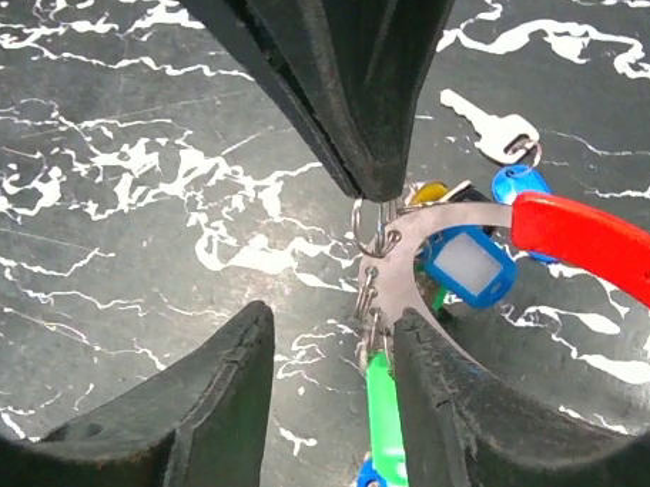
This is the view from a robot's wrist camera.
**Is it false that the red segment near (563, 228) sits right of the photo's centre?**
no

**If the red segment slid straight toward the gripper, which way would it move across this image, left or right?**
left

